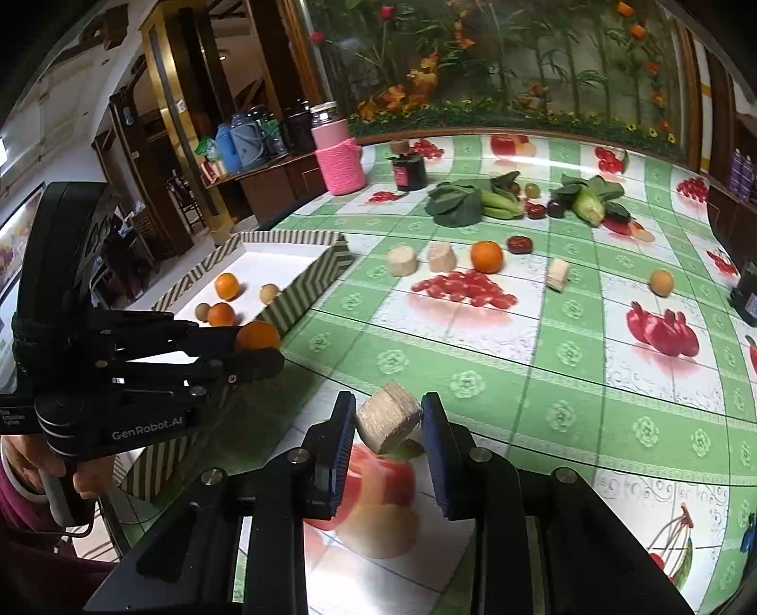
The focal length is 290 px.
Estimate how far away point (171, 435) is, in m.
0.086
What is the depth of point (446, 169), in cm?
51.0
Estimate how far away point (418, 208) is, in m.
0.399
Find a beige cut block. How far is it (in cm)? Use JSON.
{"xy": [390, 415], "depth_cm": 10.3}
